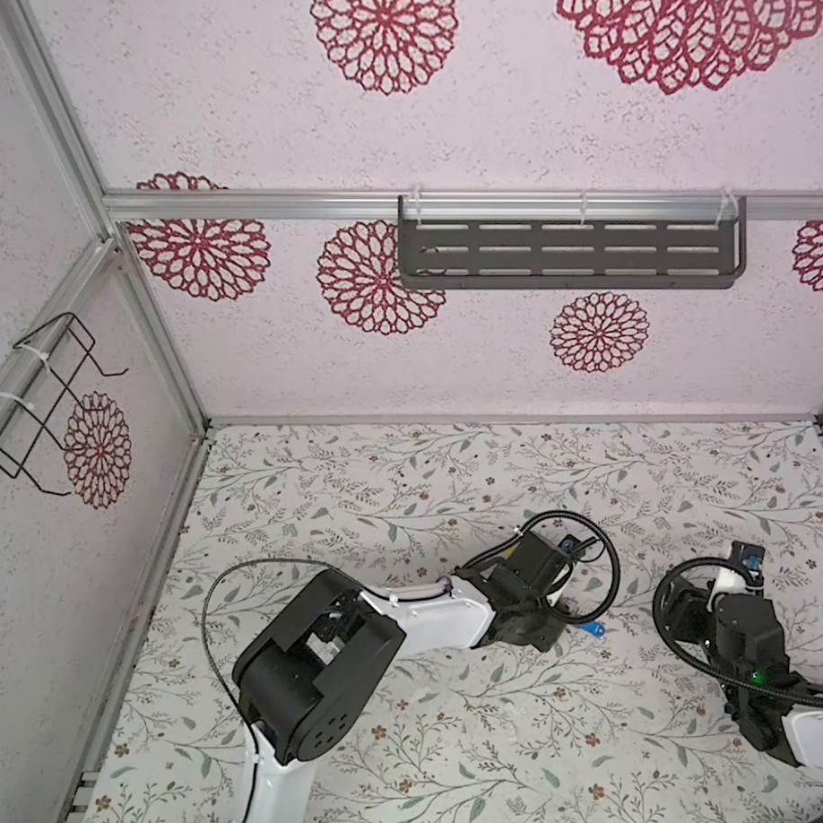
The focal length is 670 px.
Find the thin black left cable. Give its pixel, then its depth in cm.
(235, 576), 102.9 cm
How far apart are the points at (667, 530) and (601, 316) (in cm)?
37.4
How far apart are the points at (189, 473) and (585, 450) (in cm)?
72.4
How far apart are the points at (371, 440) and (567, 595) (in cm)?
46.0
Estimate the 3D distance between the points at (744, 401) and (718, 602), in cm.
67.1
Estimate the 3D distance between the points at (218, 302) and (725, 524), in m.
0.906
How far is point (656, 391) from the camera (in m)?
1.257
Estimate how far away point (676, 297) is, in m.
1.093
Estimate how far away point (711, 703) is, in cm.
90.5
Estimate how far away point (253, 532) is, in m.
1.083
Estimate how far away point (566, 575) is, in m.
0.819
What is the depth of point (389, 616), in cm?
55.1
